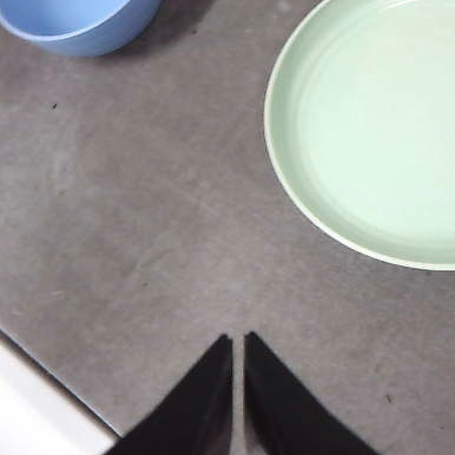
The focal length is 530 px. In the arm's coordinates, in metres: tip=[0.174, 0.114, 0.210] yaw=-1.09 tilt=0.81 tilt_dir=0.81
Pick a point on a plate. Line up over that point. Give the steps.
Plate: pixel (439, 107)
Going straight down, the gripper lands at: (343, 405)
Gap right in the picture ≈ 0.069 m
Gap up in the picture ≈ 0.171 m
Picture right, in the arm's axes = (cos(yaw), sin(yaw)) = (cos(-1.09), sin(-1.09)) = (0.462, -0.887)
Picture up, in the arm's axes = (-sin(yaw), cos(yaw)) = (0.887, 0.462)
Move = gap right × picture right + gap up × picture up = 0.069 × (0.462, -0.887) + 0.171 × (0.887, 0.462) = (0.184, 0.018) m
New position = tip + move = (0.174, 0.114) + (0.184, 0.018) = (0.358, 0.132) m
Length of the move = √(0.184² + 0.018²) = 0.185 m
Lined up before moving (within 0.02 m)? 0.185 ≥ 0.02, so no
